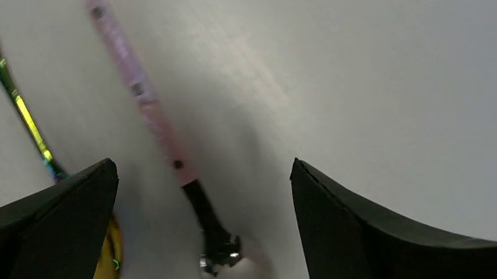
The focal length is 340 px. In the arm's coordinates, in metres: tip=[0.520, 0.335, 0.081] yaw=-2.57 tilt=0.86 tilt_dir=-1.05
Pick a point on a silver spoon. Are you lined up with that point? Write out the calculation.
Silver spoon: at (236, 270)
Going straight down, the gripper lands at: (202, 153)
Error right in the image ≈ 0.021 m
Error up in the image ≈ -0.071 m
Image right, in the arm's axes = (cos(yaw), sin(yaw)) = (cos(-2.57), sin(-2.57)) = (-0.841, -0.541)
Image up, in the arm's axes = (-sin(yaw), cos(yaw)) = (0.541, -0.841)
Move = error right × image right + error up × image up = 0.021 × (-0.841, -0.541) + (-0.071) × (0.541, -0.841) = (-0.056, 0.048) m
Target = tip + move = (0.520, 0.335) + (-0.056, 0.048) = (0.464, 0.383) m
Distance to move = √((-0.056)² + 0.048²) = 0.074 m
Lined up (within 0.02 m)? 0.074 ≥ 0.02, so no
